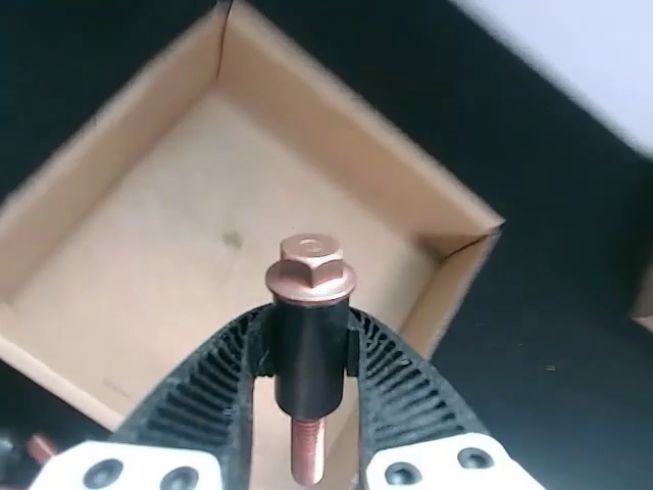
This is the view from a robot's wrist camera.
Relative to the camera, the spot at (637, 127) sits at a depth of 0.322 metres.
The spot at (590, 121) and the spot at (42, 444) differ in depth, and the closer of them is the spot at (42, 444).
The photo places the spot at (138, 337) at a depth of 0.198 metres.
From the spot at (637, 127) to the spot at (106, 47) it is 0.338 metres.
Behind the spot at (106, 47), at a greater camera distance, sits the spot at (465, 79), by 0.061 metres.
